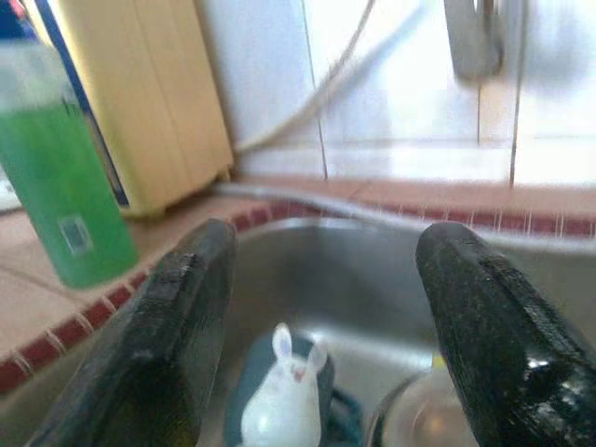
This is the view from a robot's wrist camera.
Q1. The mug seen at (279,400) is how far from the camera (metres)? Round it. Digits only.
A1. 0.26

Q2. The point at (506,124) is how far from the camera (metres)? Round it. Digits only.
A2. 0.31

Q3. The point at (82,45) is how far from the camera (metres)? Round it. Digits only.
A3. 0.29

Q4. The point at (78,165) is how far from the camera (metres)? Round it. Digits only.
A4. 0.26

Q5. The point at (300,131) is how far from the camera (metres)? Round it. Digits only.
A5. 0.41

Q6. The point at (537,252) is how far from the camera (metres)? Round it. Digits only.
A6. 0.25

